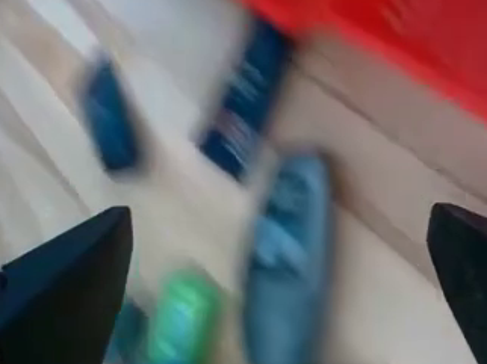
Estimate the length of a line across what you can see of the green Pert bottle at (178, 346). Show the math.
Actual size ≈ 3.8 cm
Endpoints: (147, 338), (208, 355)
Apparent size = √((208 - 147)² + (355 - 338)²) = 63 px
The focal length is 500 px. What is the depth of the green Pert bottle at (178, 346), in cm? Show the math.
Depth = focal length · actual size / apparent size = 500 · 3.8 / 63 = 30.2 cm
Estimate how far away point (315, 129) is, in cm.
27.3
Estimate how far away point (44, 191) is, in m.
0.42
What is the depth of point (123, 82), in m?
0.37
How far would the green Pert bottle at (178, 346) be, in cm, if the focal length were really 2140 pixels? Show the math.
Depth = focal length · actual size / apparent size = 2140 · 3.8 / 63 = 129.1 cm
